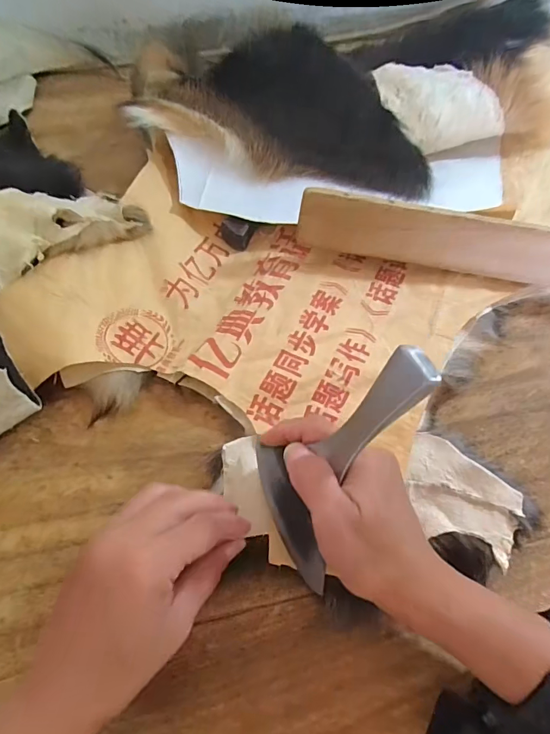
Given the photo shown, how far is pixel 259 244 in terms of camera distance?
0.385 metres

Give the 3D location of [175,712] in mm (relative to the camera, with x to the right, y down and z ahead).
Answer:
(-56, 195, 246)

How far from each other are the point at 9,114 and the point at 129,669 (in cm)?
49.3

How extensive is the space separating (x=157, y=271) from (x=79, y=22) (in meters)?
0.331

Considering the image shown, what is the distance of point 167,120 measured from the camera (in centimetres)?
38.4

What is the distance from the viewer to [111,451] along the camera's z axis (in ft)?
1.012

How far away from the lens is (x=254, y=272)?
0.369 metres

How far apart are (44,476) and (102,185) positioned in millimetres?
285

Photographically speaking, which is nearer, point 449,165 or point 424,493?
point 424,493

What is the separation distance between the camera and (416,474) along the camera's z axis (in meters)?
0.300

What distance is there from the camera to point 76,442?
0.309 metres

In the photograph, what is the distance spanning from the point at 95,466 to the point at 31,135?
343 millimetres

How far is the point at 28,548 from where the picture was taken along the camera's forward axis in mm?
280

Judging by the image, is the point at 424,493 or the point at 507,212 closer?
the point at 424,493

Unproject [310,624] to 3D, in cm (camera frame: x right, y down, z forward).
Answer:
(2.1, 15.7, 26.4)

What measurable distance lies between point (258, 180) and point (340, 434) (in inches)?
10.58

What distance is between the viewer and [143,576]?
0.196 meters

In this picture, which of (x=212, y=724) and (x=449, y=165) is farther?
(x=449, y=165)

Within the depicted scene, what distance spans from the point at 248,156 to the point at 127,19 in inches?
9.74

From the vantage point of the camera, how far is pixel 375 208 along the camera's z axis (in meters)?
0.334

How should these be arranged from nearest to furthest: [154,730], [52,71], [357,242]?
1. [154,730]
2. [357,242]
3. [52,71]

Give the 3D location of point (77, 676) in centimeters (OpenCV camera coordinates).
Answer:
(-8.4, 13.1, 18.5)

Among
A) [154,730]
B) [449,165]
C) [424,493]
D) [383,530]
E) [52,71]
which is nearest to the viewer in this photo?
[383,530]
